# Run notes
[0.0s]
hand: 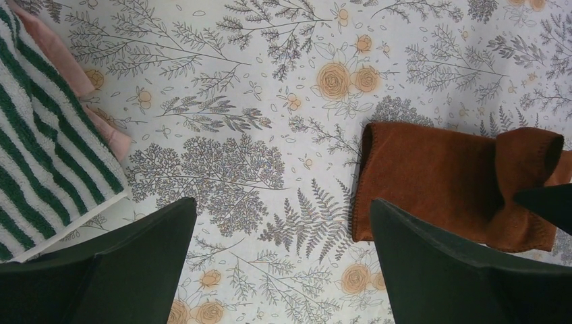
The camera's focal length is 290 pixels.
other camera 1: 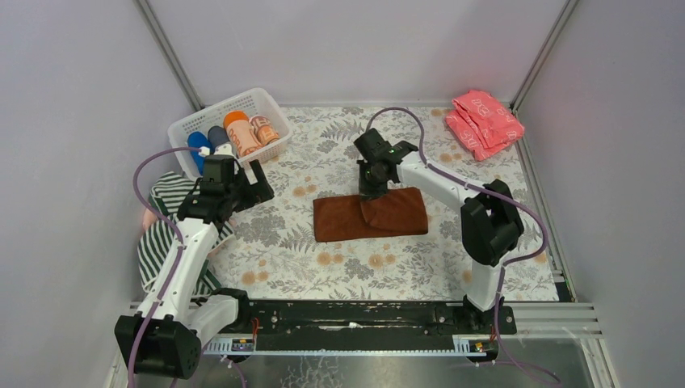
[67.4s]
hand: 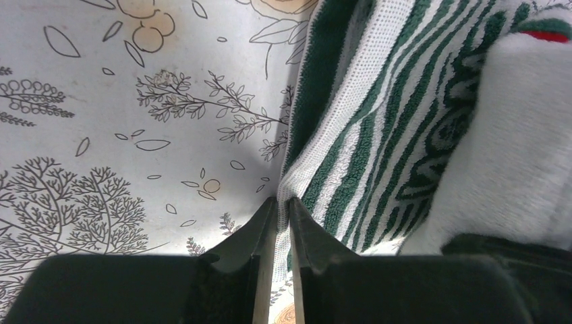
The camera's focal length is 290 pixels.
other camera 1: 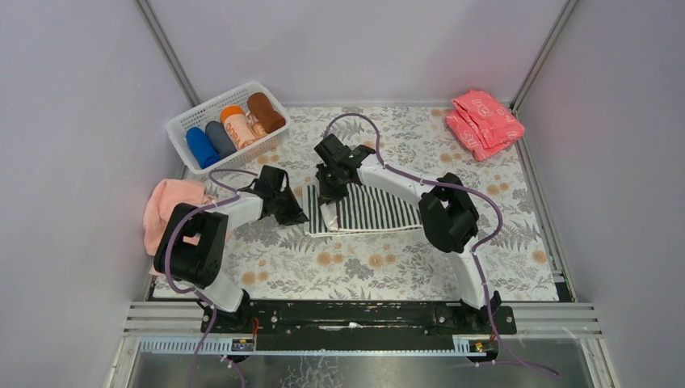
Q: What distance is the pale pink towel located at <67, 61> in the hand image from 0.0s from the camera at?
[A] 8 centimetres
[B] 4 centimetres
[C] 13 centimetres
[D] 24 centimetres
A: [D] 24 centimetres
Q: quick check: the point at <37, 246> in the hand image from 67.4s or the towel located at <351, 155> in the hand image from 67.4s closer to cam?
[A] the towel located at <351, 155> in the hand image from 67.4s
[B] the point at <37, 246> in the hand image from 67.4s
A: [B] the point at <37, 246> in the hand image from 67.4s
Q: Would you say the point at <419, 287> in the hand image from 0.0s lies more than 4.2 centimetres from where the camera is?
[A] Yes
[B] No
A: [A] Yes
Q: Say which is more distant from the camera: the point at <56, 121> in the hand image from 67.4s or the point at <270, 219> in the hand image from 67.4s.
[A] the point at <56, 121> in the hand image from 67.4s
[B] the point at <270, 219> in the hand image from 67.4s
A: [B] the point at <270, 219> in the hand image from 67.4s
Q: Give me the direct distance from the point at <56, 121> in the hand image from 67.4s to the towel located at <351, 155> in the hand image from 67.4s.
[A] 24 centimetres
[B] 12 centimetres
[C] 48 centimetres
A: [B] 12 centimetres
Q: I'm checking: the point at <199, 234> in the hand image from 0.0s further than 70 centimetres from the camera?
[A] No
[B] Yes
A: [A] No
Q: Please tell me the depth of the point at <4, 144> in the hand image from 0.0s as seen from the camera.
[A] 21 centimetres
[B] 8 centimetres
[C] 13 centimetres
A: [A] 21 centimetres
